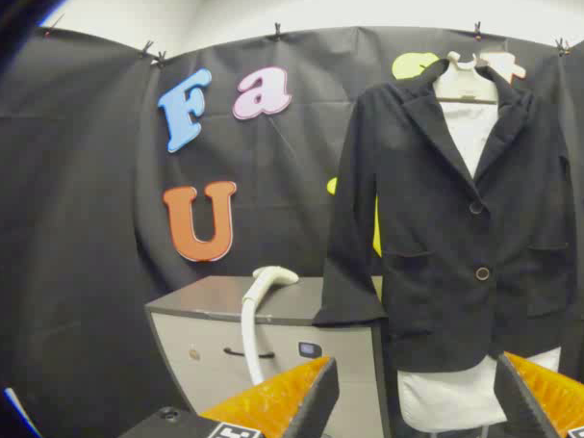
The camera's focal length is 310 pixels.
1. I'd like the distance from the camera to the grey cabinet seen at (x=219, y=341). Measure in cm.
58.4
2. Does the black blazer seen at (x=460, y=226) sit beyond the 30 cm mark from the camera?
yes
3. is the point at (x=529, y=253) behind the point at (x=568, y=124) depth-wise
no
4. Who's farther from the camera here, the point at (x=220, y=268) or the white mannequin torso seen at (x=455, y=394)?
point at (x=220, y=268)
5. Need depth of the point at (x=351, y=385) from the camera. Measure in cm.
52.0
